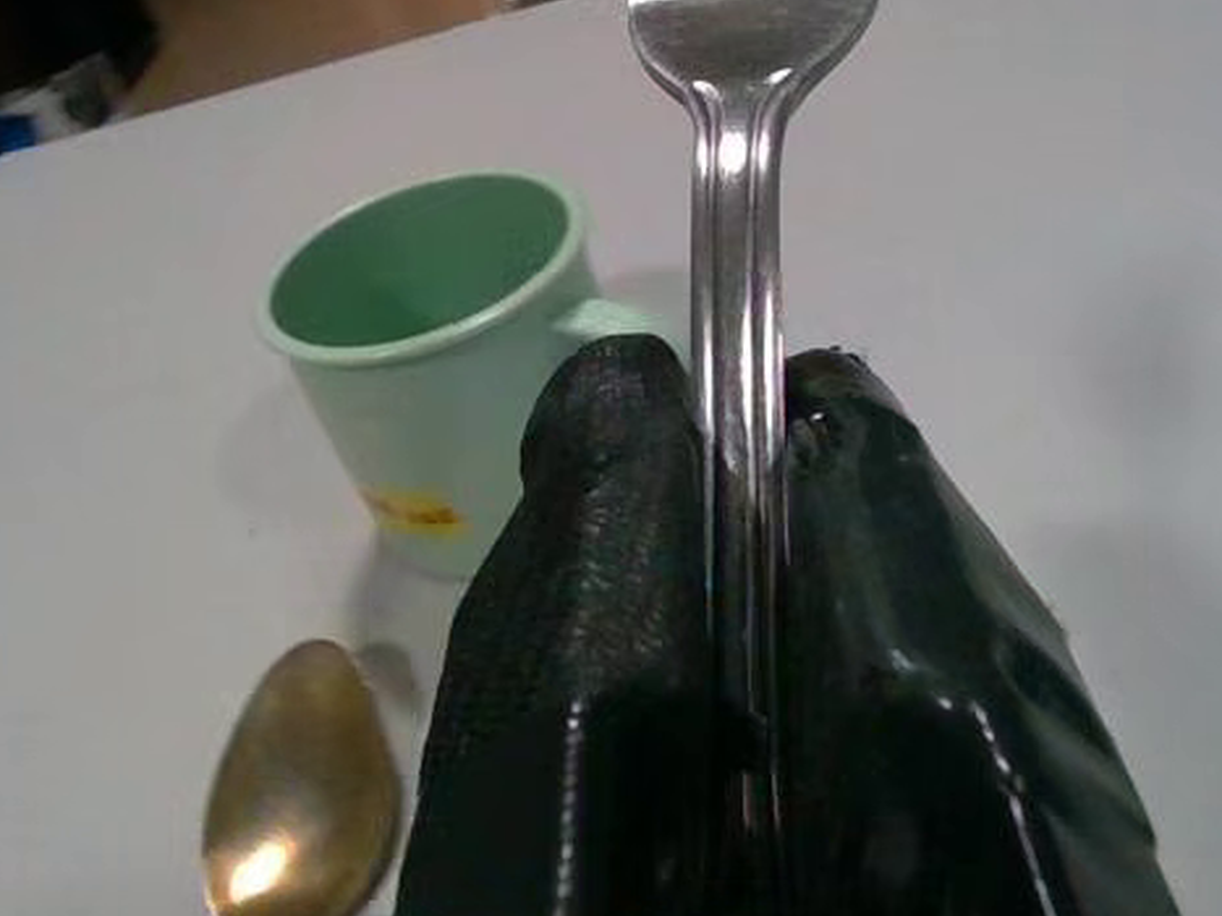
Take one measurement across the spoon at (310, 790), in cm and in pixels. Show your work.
Real size ~ 4.3 cm
Edges: (210, 790), (401, 790)
Size in pixels = 401 - 210 = 191 px
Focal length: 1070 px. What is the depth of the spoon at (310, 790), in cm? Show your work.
Depth = focal length * real size / size in pixels = 1070 * 4.3 / 191 = 24.1 cm
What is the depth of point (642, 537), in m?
0.068
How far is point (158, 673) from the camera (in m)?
0.296
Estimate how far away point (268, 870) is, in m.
0.228
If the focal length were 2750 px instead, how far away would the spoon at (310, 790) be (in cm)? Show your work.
Depth = focal length * real size / size in pixels = 2750 * 4.3 / 191 = 61.9 cm
